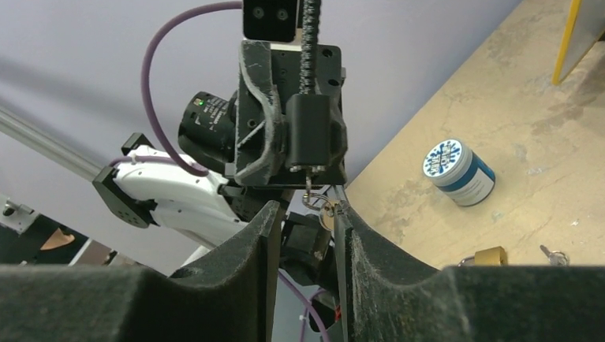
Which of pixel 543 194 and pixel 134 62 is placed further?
pixel 134 62

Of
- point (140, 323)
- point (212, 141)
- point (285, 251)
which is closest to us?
point (140, 323)

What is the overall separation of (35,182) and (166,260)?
1.300 ft

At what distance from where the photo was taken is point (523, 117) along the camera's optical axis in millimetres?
459

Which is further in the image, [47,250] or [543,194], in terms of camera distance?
[47,250]

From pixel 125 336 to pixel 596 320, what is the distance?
44mm

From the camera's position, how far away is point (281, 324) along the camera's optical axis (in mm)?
641

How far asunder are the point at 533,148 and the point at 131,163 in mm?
514

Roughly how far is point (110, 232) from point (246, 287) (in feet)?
3.498

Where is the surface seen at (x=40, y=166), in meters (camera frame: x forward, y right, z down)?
(0.869, -0.659, -0.011)

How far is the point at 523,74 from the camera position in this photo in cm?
50.8

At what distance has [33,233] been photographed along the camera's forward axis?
1.037 metres

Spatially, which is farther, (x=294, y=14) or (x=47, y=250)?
(x=47, y=250)

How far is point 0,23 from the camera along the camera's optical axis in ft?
2.015

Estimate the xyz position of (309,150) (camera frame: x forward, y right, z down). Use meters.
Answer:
(0.144, 0.003, -0.008)

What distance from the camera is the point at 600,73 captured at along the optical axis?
399mm

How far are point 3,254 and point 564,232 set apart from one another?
1.302 meters

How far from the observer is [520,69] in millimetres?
517

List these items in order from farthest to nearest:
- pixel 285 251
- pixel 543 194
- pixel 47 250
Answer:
pixel 47 250 > pixel 285 251 > pixel 543 194

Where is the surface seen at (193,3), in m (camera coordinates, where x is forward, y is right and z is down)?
(0.614, -0.195, -0.300)

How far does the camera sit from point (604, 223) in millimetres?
307

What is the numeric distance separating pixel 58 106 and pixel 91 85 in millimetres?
87

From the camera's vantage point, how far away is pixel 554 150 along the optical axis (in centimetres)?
39.1
